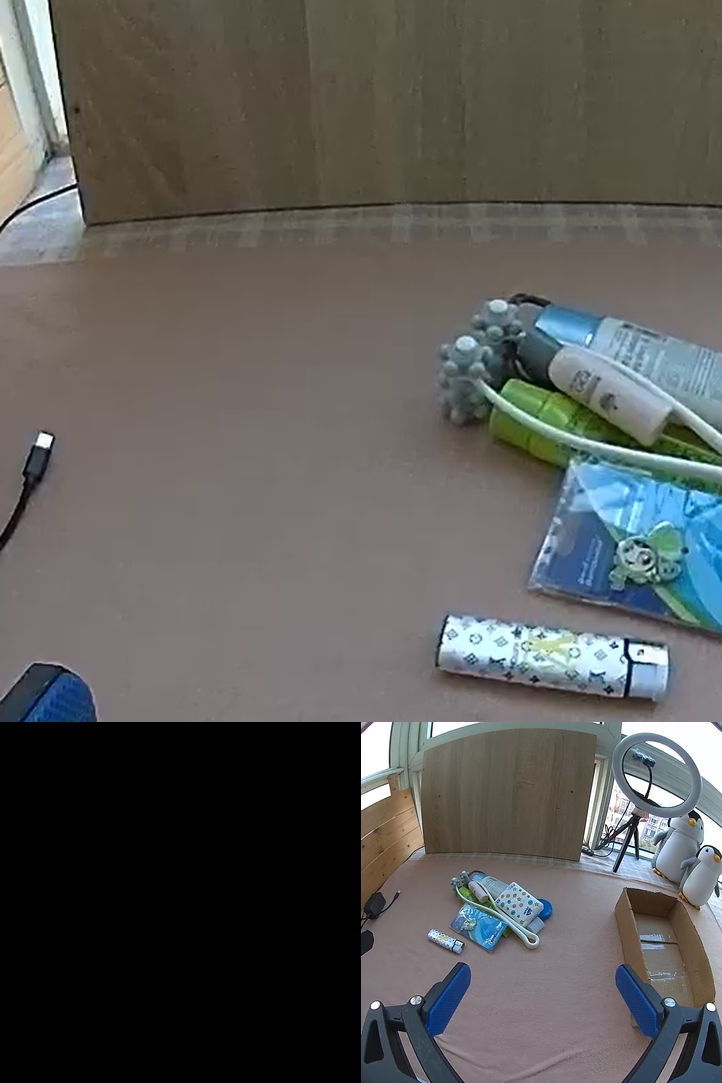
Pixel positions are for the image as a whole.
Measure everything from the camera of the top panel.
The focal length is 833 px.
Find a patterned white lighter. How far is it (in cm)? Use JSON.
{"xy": [551, 657], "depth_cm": 27.6}
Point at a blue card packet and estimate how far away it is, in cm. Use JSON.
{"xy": [685, 556], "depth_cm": 30.2}
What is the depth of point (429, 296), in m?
0.444
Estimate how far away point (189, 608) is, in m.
0.307
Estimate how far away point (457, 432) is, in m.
0.370
